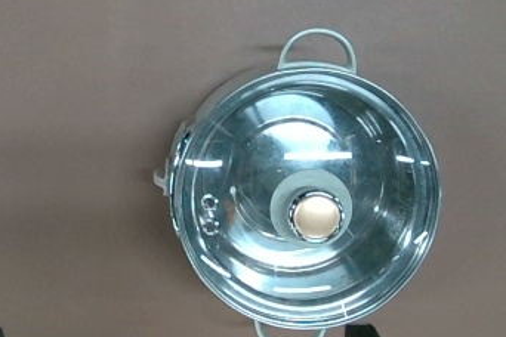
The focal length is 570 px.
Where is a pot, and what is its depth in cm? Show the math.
Pixel: (301, 184)
Edge pixels: (201, 279), (404, 109)
Span in pixels = √((404 − 201)² + (279 − 109)²) = 265 px
True span ≈ 24.0 cm
Distance = focal length × true span ÷ span in pixels = 570 × 24.0 ÷ 265 = 51.6 cm
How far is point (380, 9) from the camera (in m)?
0.63
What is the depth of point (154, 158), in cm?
64.5
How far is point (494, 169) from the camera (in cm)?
64.4
